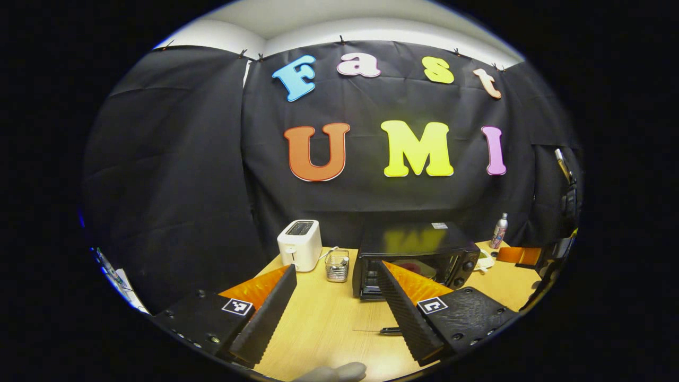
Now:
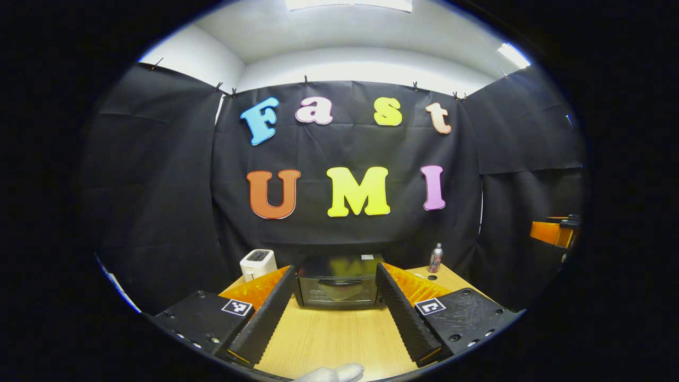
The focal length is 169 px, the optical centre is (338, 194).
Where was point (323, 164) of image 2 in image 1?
[377, 117]
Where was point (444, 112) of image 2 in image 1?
[491, 78]
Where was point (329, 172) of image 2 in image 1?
[383, 125]
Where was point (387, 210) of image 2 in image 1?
[450, 171]
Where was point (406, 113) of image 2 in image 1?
[456, 74]
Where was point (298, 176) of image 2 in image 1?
[348, 129]
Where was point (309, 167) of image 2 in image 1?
[359, 120]
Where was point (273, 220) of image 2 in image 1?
[318, 183]
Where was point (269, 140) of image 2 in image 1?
[308, 94]
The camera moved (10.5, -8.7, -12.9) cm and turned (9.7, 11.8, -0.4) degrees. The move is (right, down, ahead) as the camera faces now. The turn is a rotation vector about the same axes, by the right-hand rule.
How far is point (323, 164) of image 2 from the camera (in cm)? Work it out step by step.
Same point in image 1: (377, 117)
Lens distortion: too large to triangulate
Depth ≈ 88.0 cm
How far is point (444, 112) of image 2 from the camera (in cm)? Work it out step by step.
Same point in image 1: (491, 78)
Lens distortion: too large to triangulate
Depth ≈ 86.8 cm
